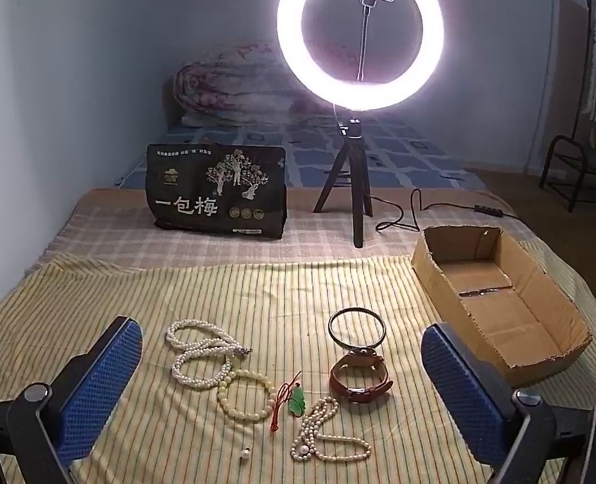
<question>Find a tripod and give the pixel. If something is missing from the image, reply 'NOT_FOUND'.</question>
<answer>(357,178)</answer>
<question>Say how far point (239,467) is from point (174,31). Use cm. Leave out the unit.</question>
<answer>146.4</answer>
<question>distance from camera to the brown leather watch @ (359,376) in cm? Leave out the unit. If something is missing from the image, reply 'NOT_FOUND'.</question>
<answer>34.1</answer>
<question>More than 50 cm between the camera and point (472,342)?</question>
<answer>No</answer>
